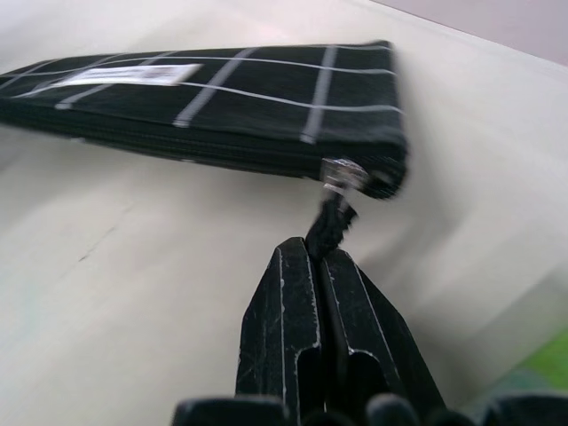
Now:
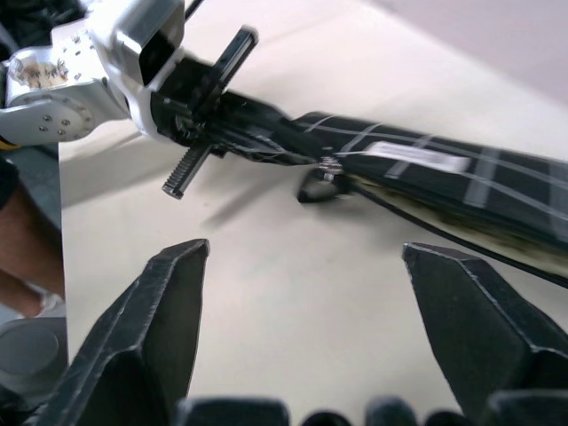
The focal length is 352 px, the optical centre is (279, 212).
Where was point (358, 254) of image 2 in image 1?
[117, 234]
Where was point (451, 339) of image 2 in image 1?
on the gripper
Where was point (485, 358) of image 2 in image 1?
on the gripper
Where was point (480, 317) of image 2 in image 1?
on the gripper
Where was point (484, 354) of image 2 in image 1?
on the gripper
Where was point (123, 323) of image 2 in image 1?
on the gripper
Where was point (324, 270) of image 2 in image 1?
[72, 271]
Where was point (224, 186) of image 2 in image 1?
out of view
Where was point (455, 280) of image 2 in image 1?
on the gripper
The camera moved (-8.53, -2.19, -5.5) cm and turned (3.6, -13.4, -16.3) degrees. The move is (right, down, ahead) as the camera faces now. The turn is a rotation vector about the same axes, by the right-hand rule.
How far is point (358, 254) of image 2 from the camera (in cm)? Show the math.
Same point in image 1: (117, 234)
Lens distortion: small
Corrected for the turn = (117, 234) rotated by (-3.6, 13.4, 16.3) degrees = (205, 222)
Disparity in x = 205 - 358 = -153 px
Pixels from centre = 205 - 279 = -74 px
Depth = (focal length · move right - pixels from centre · move ahead) / disparity = (352 · (-8.53) - (-74) · (-5.5)) / (-153) = (-3002.56 - 407) / (-153) = -3409.56 / (-153) = 22.3 cm
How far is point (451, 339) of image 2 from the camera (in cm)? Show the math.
Same point in image 1: it moves with the camera, so can't triangulate
Depth ≈ 7.9 cm
